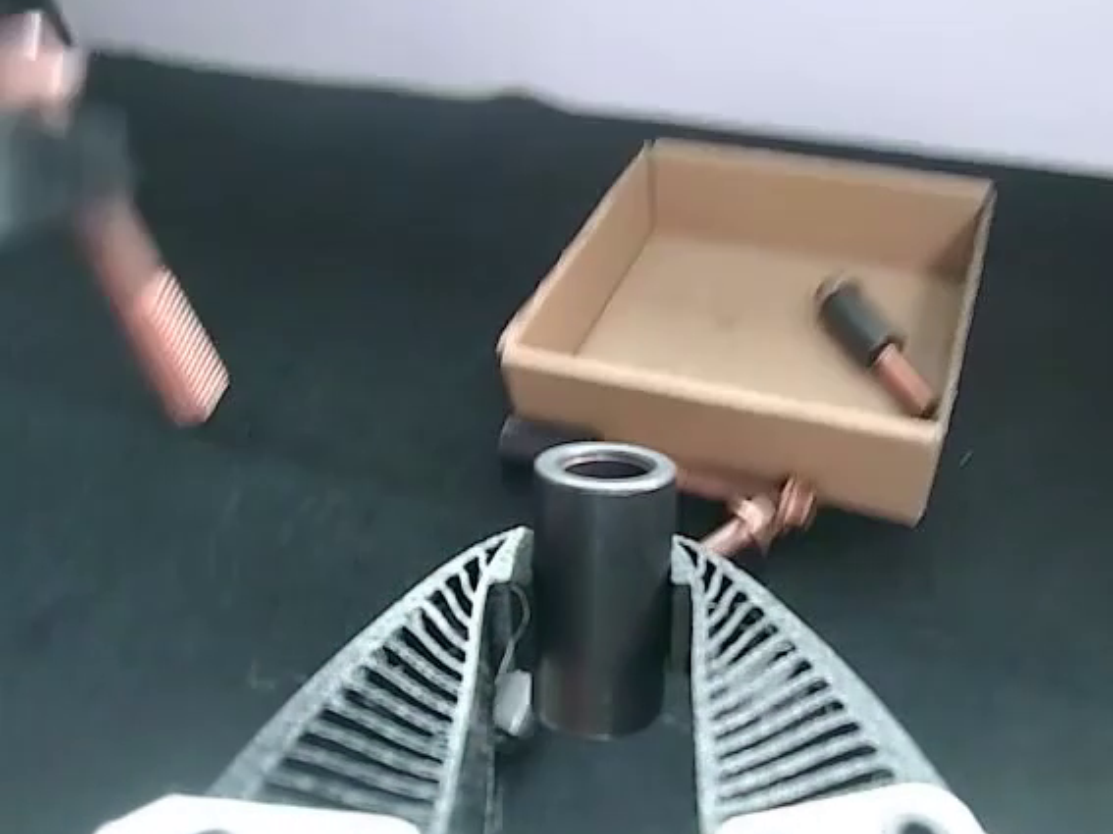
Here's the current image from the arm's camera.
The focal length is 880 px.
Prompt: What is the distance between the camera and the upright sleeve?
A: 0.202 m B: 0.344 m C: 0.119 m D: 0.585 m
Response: C

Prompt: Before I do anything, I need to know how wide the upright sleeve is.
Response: 0.018 m

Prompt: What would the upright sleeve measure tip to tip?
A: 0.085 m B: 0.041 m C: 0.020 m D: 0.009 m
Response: B

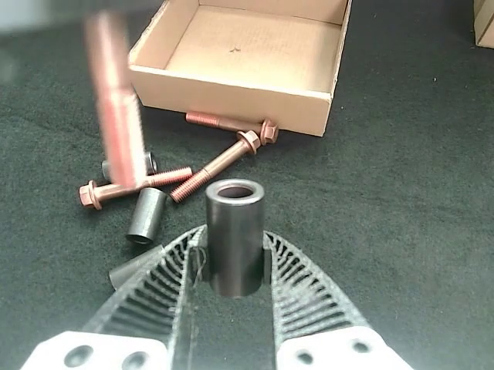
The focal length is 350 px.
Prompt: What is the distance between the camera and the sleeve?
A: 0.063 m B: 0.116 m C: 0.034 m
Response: B

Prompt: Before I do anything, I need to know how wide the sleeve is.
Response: 0.018 m

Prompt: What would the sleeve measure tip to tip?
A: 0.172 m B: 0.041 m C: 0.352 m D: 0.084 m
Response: B

